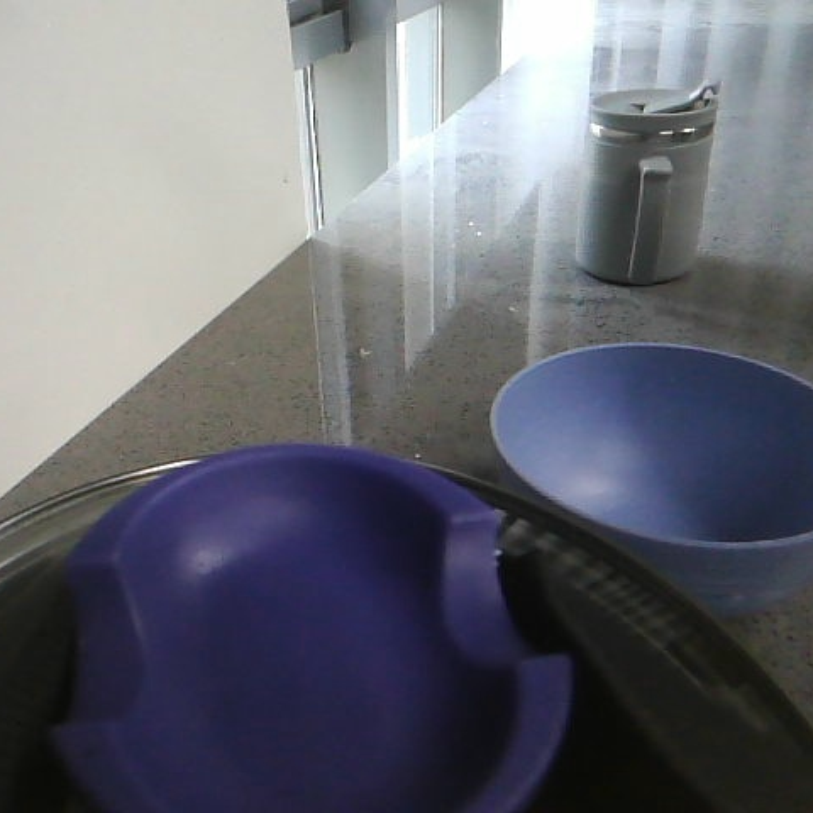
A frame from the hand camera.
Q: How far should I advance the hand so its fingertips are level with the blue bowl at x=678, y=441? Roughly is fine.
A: About 288 millimeters.
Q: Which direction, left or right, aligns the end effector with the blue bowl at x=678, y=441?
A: Right, no doubt.
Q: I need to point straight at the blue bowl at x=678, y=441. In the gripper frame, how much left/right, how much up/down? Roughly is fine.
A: You'd move 193 millimeters right and 110 millimeters down.
